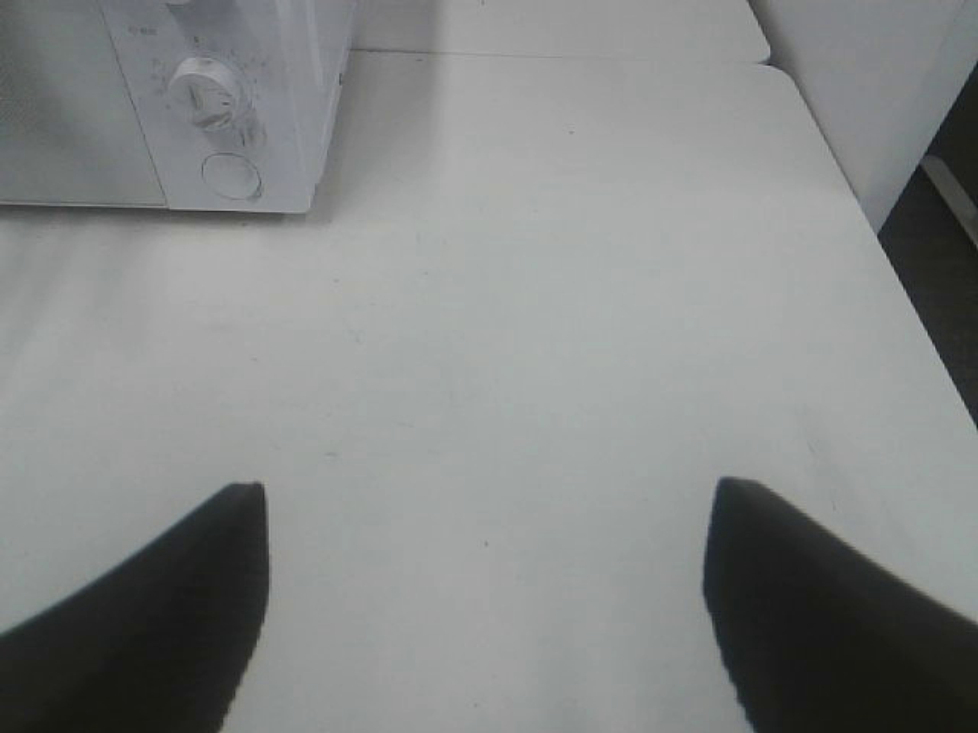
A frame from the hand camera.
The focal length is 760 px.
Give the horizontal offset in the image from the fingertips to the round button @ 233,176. 15.4 cm left
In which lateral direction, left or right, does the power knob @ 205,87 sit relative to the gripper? left
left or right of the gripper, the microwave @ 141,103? left
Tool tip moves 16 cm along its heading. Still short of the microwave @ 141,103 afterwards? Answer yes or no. yes
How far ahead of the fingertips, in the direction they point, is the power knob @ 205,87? ~34.5 cm
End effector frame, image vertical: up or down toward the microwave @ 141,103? up
